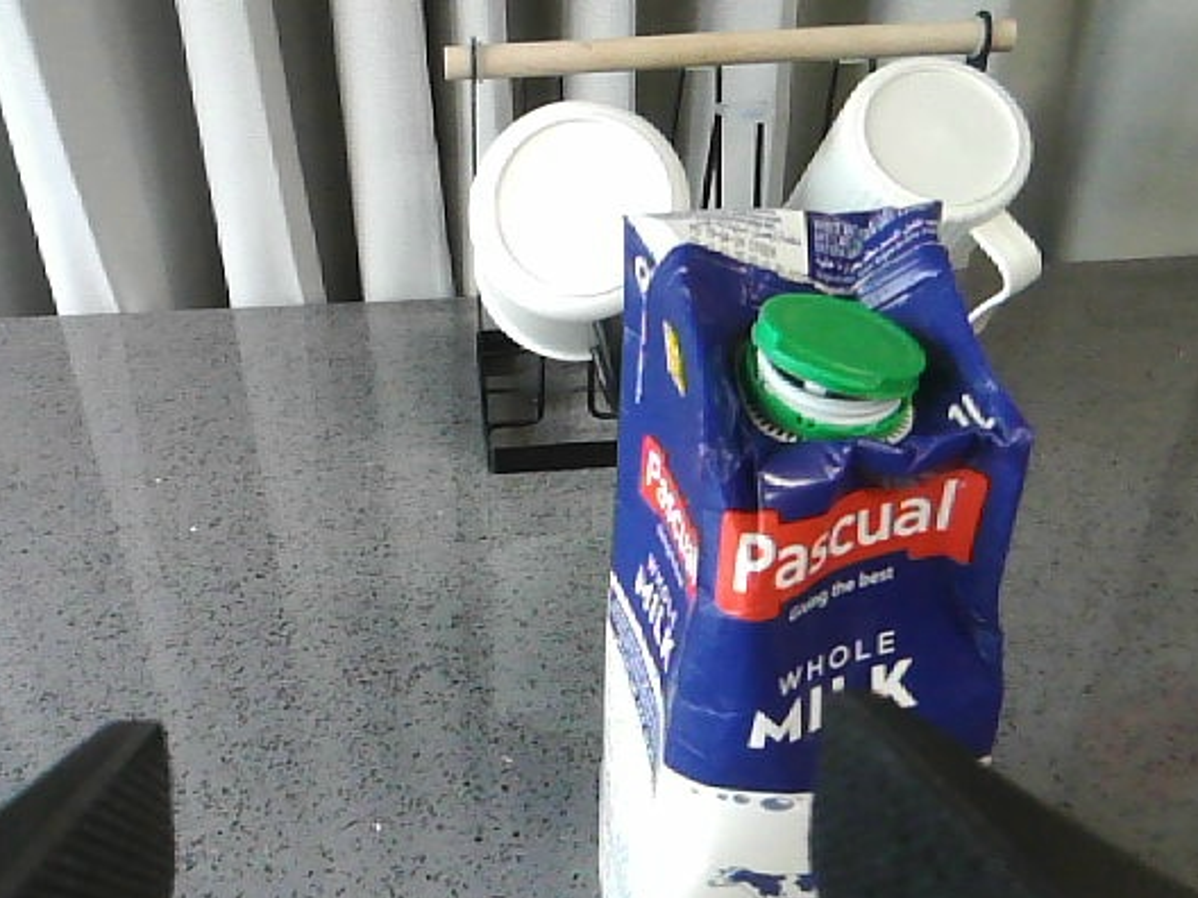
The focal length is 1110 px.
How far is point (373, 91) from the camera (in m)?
0.619
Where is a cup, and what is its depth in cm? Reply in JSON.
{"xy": [924, 130], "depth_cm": 43.7}
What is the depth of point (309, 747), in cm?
38.1
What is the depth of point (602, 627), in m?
0.428
